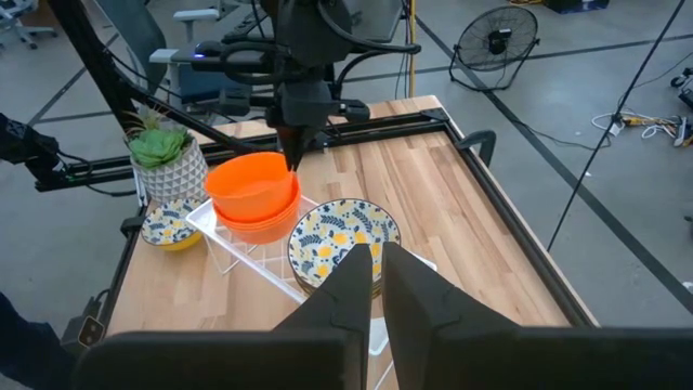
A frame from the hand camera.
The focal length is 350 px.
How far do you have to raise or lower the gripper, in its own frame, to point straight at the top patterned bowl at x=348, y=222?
125 mm down

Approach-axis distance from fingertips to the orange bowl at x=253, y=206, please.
approximately 326 mm

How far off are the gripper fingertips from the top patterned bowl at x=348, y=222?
approximately 322 mm

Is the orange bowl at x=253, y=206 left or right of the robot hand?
left

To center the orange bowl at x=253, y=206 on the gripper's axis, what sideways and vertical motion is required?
126 mm left / 115 mm down

